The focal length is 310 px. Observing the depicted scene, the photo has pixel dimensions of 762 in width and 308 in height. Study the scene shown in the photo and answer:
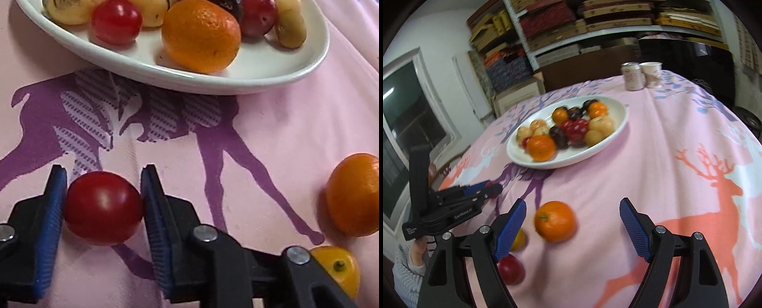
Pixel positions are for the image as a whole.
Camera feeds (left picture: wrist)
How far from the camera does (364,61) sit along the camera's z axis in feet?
0.904

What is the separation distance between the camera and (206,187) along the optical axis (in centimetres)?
15.8

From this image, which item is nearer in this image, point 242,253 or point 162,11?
point 242,253

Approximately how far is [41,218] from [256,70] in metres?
0.171

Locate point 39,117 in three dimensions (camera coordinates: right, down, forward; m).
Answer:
(-0.079, -0.018, 0.151)

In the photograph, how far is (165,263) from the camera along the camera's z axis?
0.262 feet

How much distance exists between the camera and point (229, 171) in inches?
6.56

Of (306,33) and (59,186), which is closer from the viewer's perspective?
(59,186)

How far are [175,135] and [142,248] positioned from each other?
0.213 feet

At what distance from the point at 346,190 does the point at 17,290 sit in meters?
0.151

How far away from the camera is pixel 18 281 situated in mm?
64

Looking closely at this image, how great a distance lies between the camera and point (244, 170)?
0.170 metres

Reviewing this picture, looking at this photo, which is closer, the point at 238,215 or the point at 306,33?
the point at 238,215

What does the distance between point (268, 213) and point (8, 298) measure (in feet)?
0.417

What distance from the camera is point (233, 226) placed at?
0.493ft

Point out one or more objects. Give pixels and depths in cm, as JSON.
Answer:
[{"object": "smooth red tomato", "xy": [104, 215], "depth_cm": 10.7}, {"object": "glossy white oval plate", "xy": [283, 64], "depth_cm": 21.5}]

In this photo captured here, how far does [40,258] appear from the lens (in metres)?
0.073

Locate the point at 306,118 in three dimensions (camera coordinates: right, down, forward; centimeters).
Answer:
(8.3, -2.1, 20.7)
